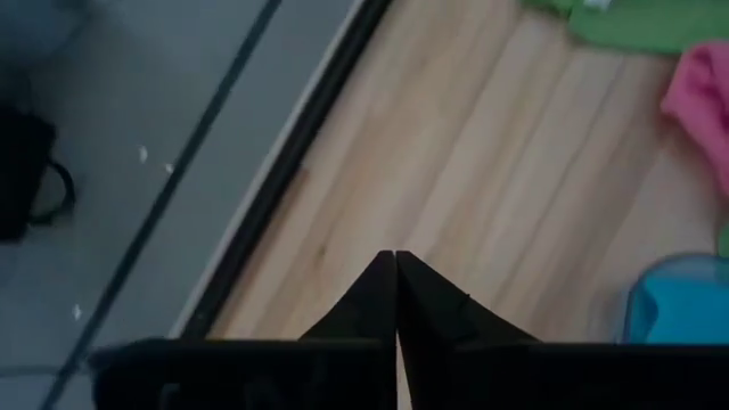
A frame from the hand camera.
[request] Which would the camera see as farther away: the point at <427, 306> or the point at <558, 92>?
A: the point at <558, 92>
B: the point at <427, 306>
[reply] A
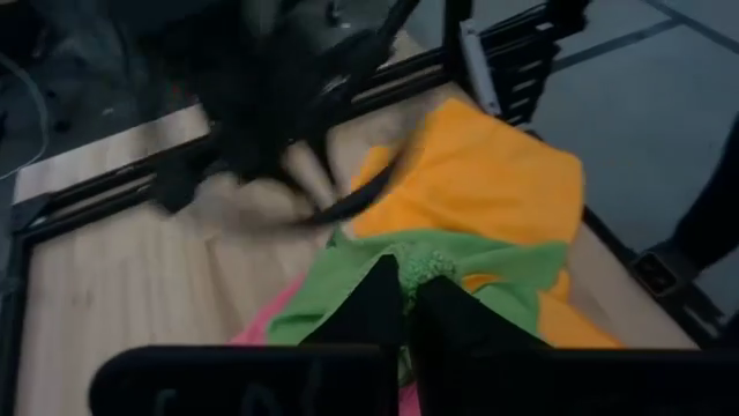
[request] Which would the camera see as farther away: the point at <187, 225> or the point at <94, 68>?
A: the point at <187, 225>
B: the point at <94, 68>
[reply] B
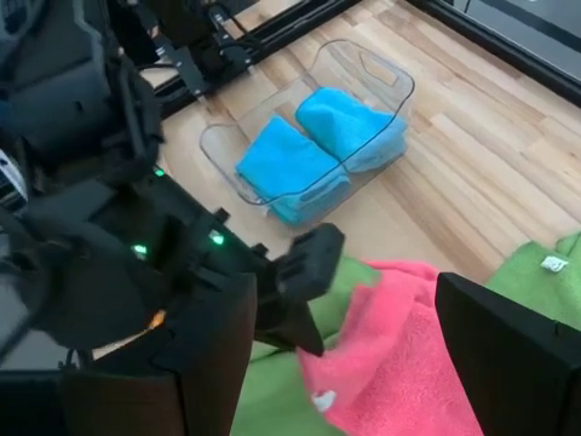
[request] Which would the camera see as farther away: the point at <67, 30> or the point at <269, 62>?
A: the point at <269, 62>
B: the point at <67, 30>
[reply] A
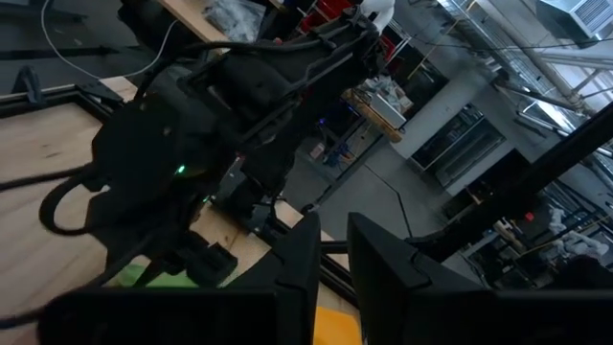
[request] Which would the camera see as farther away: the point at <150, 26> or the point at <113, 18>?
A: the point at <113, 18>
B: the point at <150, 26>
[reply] A
